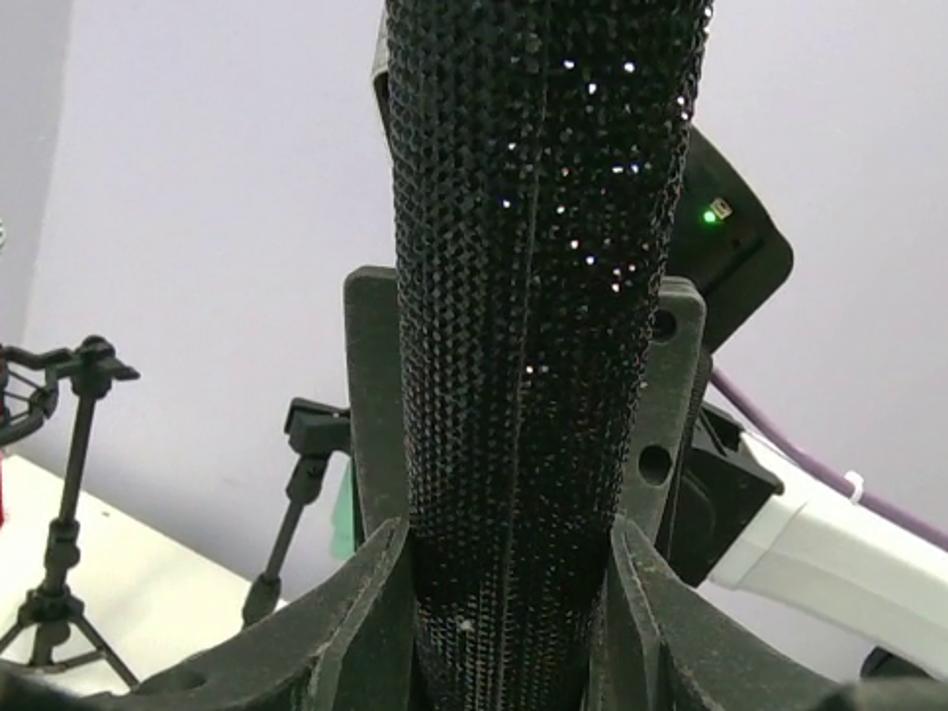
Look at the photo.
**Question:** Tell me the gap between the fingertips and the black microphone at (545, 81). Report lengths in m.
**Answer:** 0.088 meters

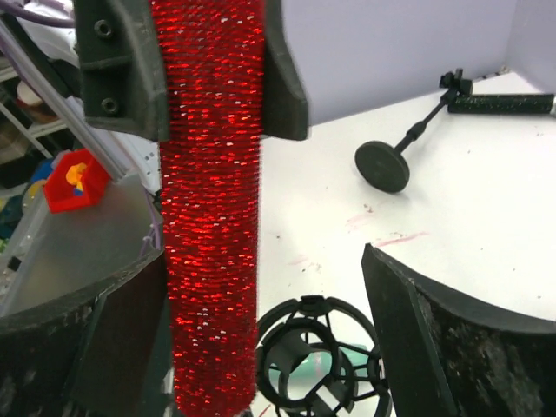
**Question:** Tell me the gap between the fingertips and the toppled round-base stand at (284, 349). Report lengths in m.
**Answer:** 0.112 meters

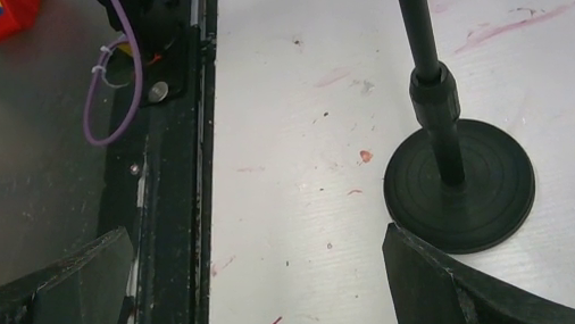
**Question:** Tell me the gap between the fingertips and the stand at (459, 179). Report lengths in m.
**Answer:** 0.231 meters

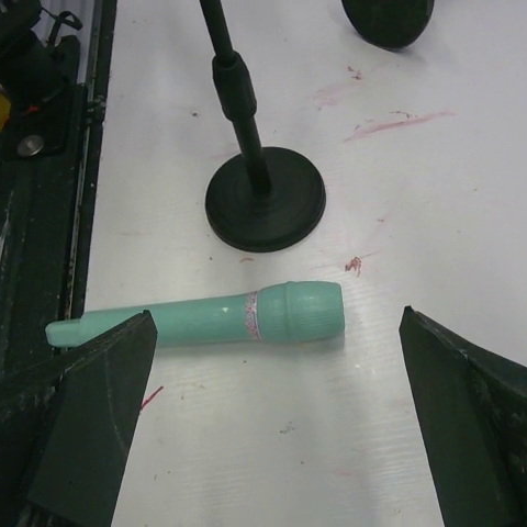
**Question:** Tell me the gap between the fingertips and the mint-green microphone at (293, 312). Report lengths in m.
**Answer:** 0.151 meters

